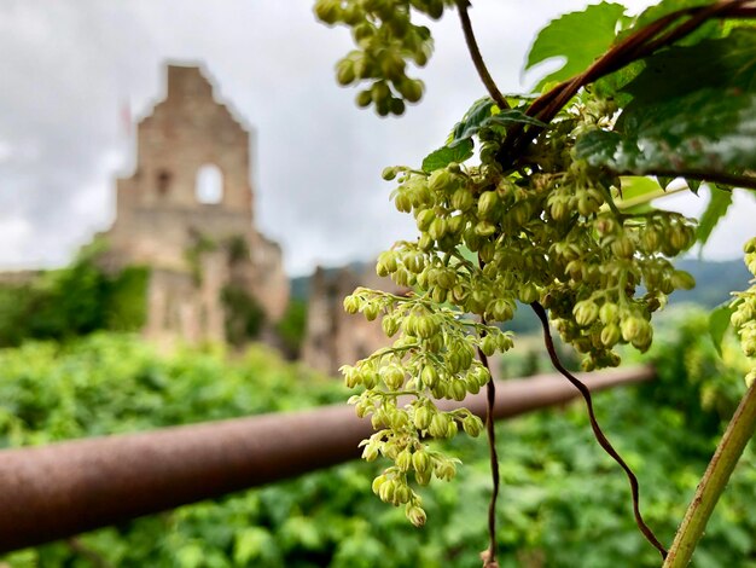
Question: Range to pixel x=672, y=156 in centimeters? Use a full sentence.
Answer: The depth of pixel x=672, y=156 is 35.6 centimeters.

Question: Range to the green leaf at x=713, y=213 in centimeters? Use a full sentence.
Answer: The depth of the green leaf at x=713, y=213 is 51.1 centimeters.

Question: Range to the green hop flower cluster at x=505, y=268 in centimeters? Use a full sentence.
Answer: The depth of the green hop flower cluster at x=505, y=268 is 39.2 centimeters.

